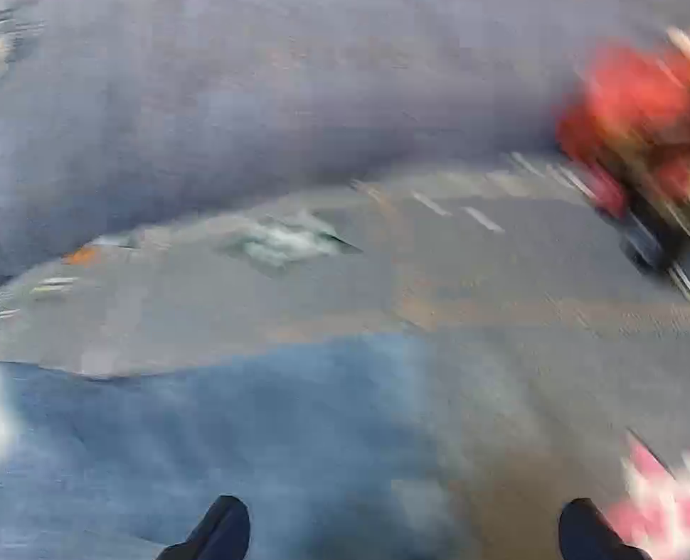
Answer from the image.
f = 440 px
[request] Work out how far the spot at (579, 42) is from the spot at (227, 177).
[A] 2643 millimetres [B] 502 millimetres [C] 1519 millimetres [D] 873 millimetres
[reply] B
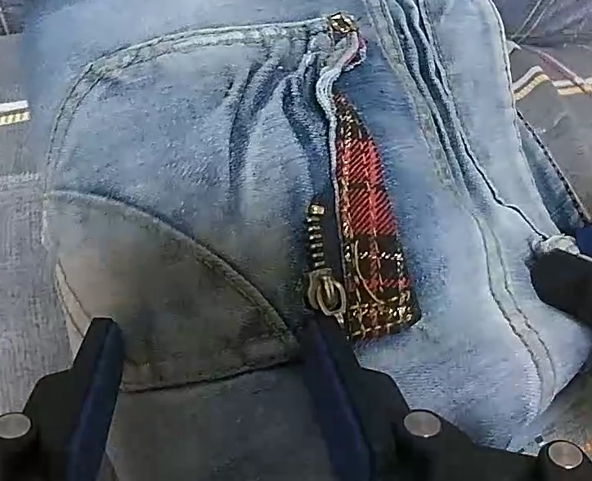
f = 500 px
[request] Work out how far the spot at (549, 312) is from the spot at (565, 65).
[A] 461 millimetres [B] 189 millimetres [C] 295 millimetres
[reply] C
